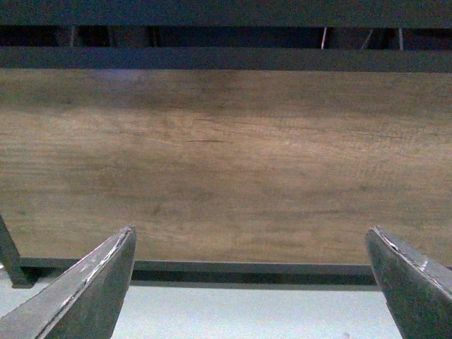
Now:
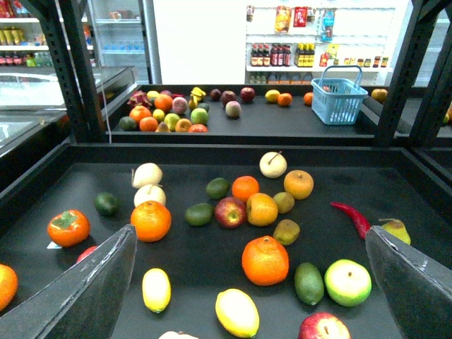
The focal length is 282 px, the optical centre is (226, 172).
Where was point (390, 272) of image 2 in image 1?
on the gripper
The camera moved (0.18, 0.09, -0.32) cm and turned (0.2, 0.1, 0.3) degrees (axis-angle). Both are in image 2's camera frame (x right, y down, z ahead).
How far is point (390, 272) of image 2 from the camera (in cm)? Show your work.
In image 1: it moves with the camera, so can't triangulate
Depth ≈ 8.7 cm
